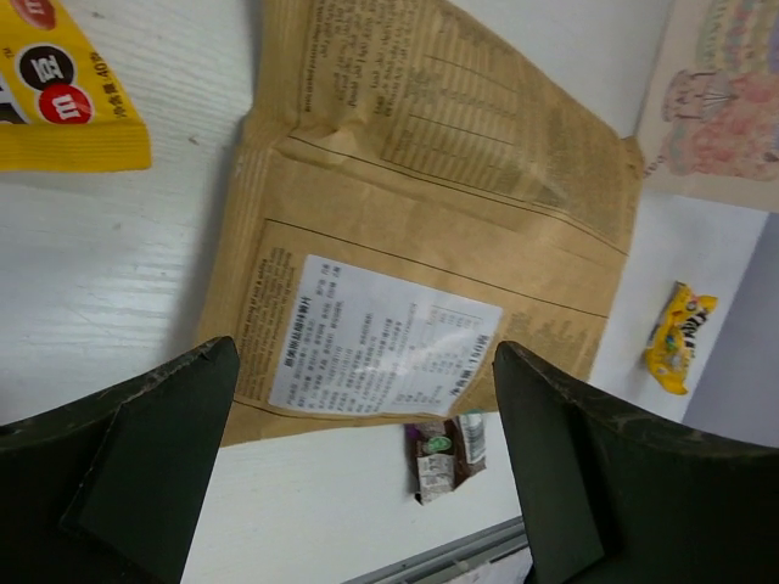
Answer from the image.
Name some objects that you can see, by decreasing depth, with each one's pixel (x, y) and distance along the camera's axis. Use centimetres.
yellow snack packet: [670, 352]; 51.7 cm
beige printed paper bag: [709, 129]; 34.9 cm
small dark brown packet: [442, 455]; 32.1 cm
brown paper package: [405, 140]; 18.5 cm
yellow snack packet: [63, 108]; 13.3 cm

